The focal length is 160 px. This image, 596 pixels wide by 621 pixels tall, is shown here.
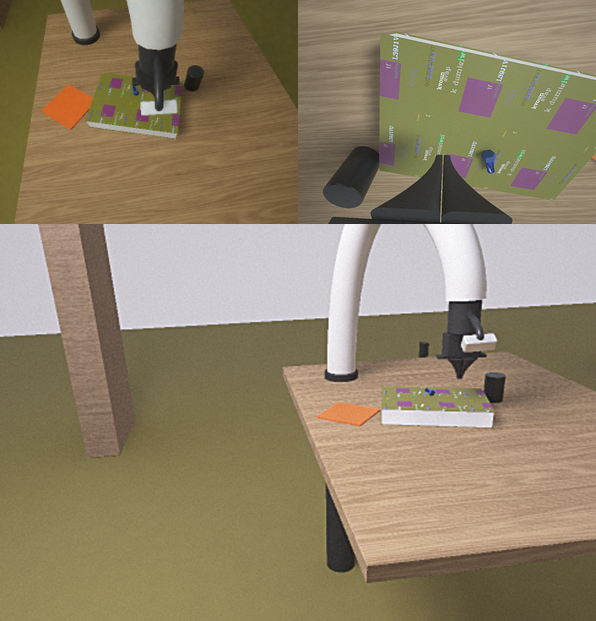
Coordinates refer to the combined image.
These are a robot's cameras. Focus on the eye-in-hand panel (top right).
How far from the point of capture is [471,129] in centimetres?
15.9

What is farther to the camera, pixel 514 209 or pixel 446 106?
pixel 514 209

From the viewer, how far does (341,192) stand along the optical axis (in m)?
0.170

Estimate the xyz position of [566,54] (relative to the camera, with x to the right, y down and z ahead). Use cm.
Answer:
(11.3, -5.5, 15.8)

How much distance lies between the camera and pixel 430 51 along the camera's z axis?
4.87 inches

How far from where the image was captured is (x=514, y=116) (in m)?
0.151

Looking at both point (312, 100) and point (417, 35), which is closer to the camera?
point (417, 35)

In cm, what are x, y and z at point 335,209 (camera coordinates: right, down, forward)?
(-20.9, 18.3, 29.4)

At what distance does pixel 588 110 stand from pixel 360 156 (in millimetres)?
247

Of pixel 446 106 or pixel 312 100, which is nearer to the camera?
pixel 446 106

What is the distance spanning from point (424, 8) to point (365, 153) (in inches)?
7.12

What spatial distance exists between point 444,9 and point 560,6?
0.098 meters

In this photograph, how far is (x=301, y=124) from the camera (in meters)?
0.202

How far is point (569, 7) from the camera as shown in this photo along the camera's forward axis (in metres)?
0.139

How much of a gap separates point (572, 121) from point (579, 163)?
0.059 metres

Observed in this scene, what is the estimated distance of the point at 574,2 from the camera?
0.138 meters

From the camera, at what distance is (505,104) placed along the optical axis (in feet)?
0.476
